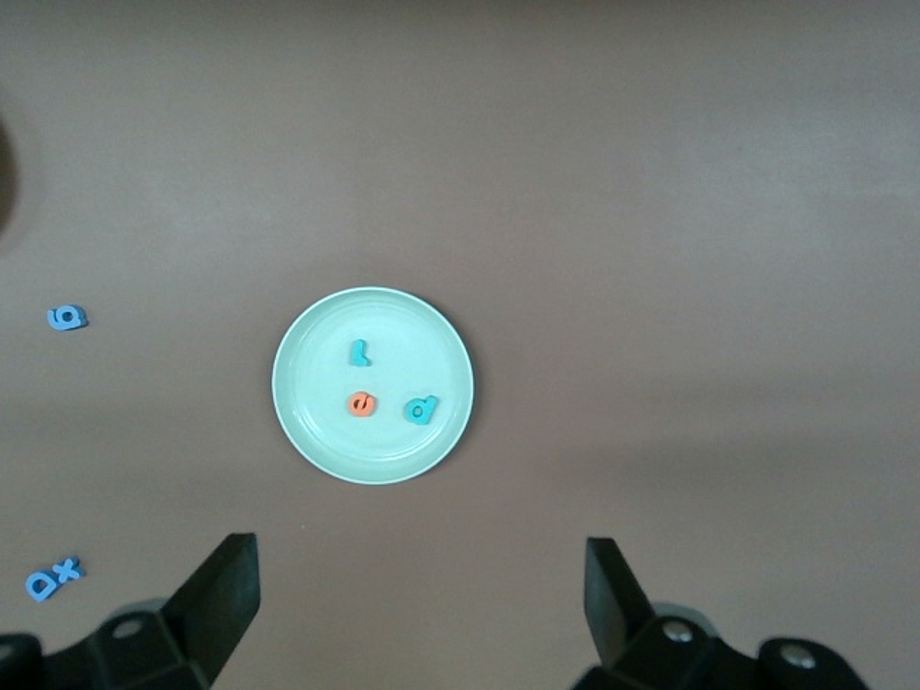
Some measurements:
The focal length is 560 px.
**Question:** tcp to the blue plate located at <378, 344> along the approach axis, how far
In centimeters, please.
**Answer:** 40.5

**Question:** How should I move — left/right, up/down — so the gripper aims at the blue plate located at <378, 344> (centimeters)? Use signs: + is right and up.
**Answer:** -7.1, +1.6

